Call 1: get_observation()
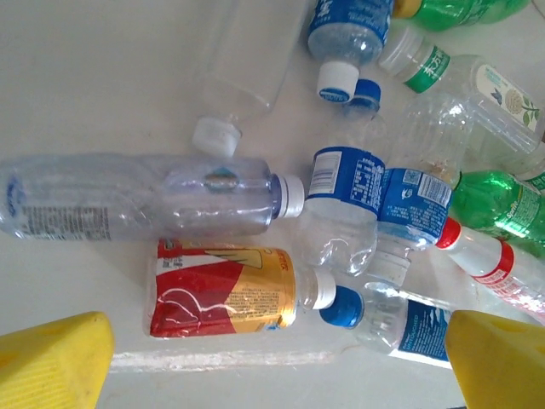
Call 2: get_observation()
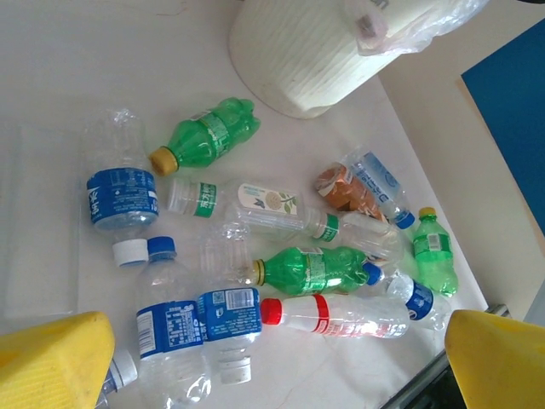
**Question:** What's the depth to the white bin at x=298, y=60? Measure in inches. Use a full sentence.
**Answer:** Relative to the camera, the white bin at x=298, y=60 sits at a depth of 17.8 inches.

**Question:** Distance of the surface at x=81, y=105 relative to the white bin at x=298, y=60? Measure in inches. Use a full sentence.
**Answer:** distance from the white bin at x=298, y=60 to the surface at x=81, y=105 is roughly 10.9 inches

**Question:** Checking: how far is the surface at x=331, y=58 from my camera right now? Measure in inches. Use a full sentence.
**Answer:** The camera is separated from the surface at x=331, y=58 by 16.8 inches.

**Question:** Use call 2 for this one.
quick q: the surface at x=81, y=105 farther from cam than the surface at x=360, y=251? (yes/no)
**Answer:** No

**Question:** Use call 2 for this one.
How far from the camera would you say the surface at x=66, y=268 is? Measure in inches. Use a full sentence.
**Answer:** The surface at x=66, y=268 is at a depth of 12.5 inches.

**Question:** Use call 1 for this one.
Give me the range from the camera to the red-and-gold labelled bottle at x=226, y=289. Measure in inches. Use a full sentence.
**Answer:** From the lens, the red-and-gold labelled bottle at x=226, y=289 is about 7.9 inches away.

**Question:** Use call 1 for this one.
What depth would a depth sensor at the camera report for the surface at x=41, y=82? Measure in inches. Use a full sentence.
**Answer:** From where the picture was taken, the surface at x=41, y=82 is about 8.7 inches away.

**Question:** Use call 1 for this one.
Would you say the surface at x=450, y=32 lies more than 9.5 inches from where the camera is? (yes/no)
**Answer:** Yes

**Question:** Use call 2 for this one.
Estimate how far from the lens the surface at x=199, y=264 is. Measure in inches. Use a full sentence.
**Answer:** The range from the camera to the surface at x=199, y=264 is 14.5 inches.

